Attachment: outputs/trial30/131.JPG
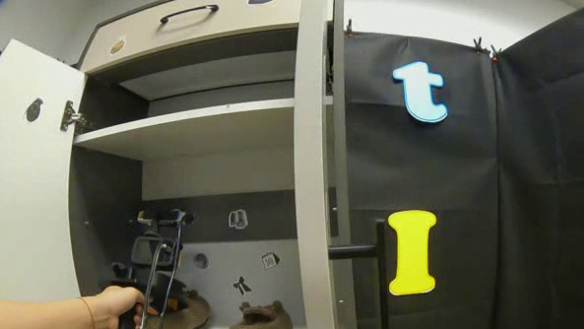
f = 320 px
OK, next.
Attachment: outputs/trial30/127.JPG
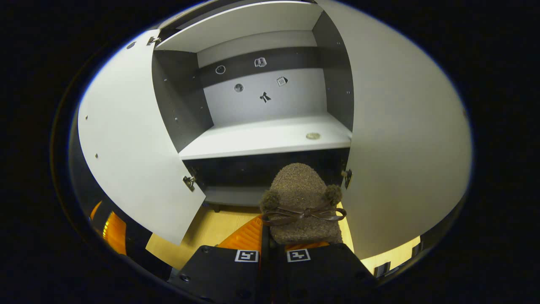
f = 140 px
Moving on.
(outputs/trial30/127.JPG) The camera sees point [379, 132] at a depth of 159 mm.
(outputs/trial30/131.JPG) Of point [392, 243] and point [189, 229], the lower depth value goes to point [189, 229].
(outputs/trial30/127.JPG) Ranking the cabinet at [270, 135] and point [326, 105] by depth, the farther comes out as point [326, 105].
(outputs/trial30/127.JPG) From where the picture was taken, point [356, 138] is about 241 mm away.
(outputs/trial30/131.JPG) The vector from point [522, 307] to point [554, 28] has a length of 1096 mm.
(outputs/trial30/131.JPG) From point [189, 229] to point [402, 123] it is 784 mm.
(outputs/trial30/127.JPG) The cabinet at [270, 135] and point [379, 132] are 257 mm apart.
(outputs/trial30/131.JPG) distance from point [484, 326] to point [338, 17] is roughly 1205 mm
